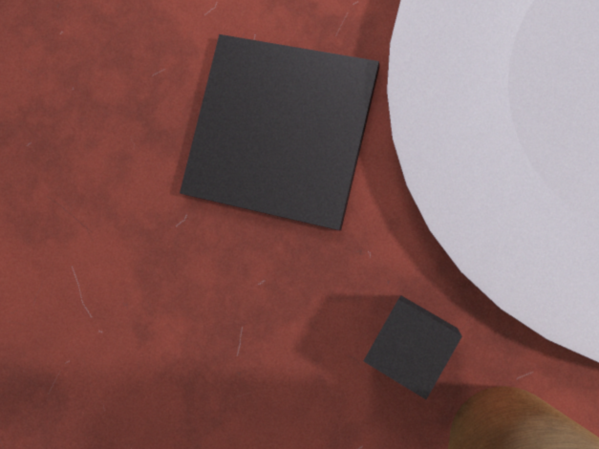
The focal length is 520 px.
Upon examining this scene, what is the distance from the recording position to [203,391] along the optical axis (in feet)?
0.78

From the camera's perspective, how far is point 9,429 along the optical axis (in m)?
0.26

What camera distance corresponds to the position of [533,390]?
205 millimetres

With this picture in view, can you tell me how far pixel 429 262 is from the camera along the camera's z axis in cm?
21.8

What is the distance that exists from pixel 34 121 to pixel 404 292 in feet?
0.65

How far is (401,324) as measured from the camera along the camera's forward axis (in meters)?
0.19

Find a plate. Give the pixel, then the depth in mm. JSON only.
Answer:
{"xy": [586, 166], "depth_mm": 203}

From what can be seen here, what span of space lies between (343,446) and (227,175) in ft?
0.42

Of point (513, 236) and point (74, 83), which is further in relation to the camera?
point (74, 83)

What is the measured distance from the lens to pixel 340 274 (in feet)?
0.74

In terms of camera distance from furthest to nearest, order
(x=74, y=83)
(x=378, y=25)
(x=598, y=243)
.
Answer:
(x=74, y=83) > (x=378, y=25) > (x=598, y=243)

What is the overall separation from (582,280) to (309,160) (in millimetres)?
121

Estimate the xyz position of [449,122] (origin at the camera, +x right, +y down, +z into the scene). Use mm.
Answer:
(62, -42, 210)

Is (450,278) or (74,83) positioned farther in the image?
(74,83)

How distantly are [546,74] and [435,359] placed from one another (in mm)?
126

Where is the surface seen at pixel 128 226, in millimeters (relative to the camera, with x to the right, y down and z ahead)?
(-80, 1, 253)

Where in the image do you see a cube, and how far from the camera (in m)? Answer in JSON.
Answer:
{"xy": [413, 347], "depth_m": 0.191}

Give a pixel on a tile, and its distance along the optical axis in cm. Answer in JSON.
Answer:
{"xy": [281, 130], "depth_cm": 23.3}

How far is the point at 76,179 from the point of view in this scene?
0.856 feet

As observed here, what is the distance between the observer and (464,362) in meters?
0.21
